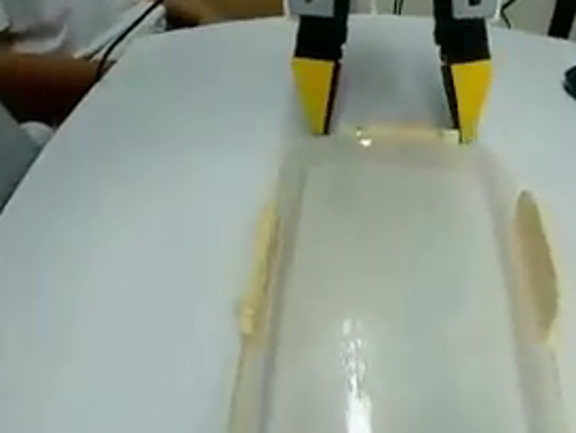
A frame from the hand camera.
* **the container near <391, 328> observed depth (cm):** 15.4
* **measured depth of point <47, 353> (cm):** 16.9
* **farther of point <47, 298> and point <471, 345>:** point <47, 298>
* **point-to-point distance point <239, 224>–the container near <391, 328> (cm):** 8.8
